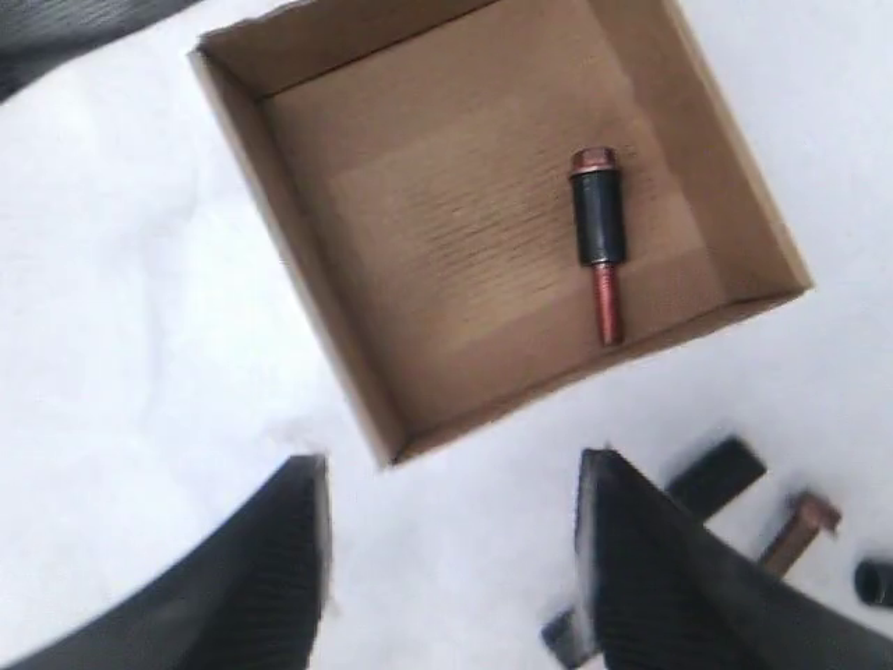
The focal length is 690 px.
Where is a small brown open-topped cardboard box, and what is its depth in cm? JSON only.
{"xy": [447, 251], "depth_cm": 27.1}
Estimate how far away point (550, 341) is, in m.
0.27
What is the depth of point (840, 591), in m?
0.27
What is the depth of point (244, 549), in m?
0.08
